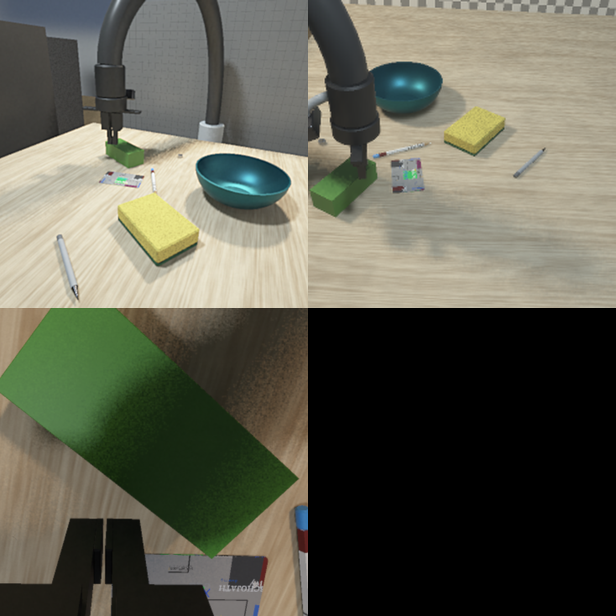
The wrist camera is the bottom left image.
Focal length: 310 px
the card at pixel [221, 582] further than 10 cm from cam
Answer: yes
What's the range from the camera to the surface at [77, 424]?
Answer: It's 10.5 cm away.
What depth does the camera see the block at pixel [142, 421] at?
Answer: 10.8 cm or so.
please estimate depth for the surface at [229, 417]
Answer: The camera is 11.1 cm from the surface at [229, 417].
Let me check the distance from the block at pixel [142, 421] to the pencil at pixel [306, 575].
Answer: Around 13.4 cm.
Find the depth of the pencil at pixel [306, 575].
Answer: Around 17.8 cm.
Say the depth of the surface at [224, 488].
Answer: Roughly 12.0 cm.
